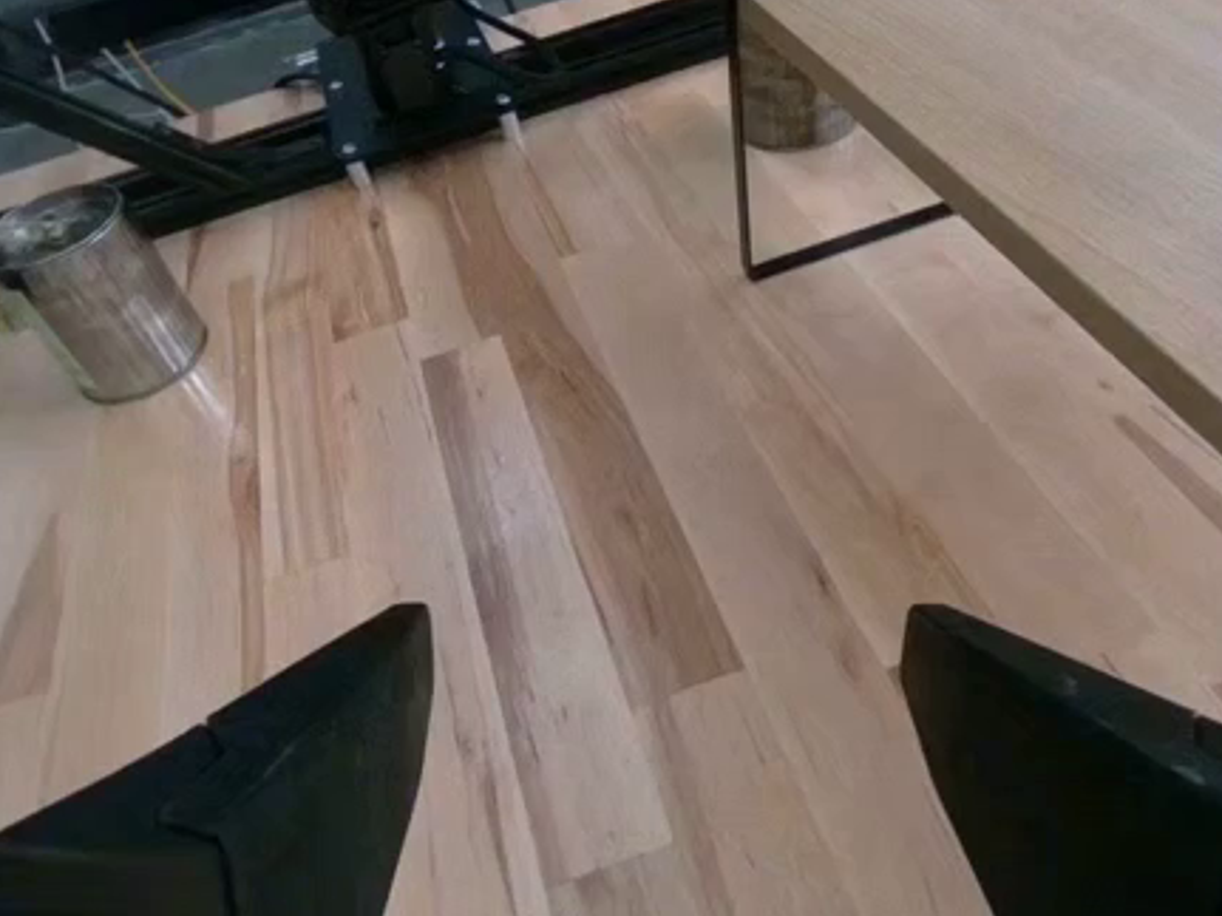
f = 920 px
the silver-grey metal jar breadth (m) ... 0.071
real length of the silver-grey metal jar (m) ... 0.115
estimated depth of the silver-grey metal jar (m) ... 0.465
